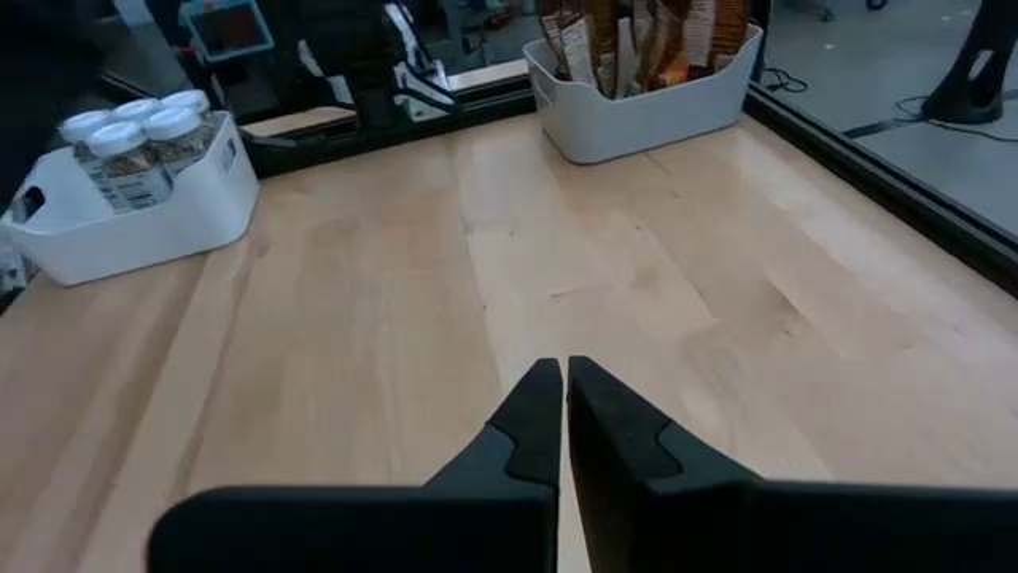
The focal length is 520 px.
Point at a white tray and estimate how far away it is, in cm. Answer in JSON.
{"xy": [598, 128], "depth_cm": 45.6}
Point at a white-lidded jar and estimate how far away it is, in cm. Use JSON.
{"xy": [83, 124], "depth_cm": 45.3}
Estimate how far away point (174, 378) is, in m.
0.358
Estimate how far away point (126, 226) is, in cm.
43.7
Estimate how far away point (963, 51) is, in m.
1.925
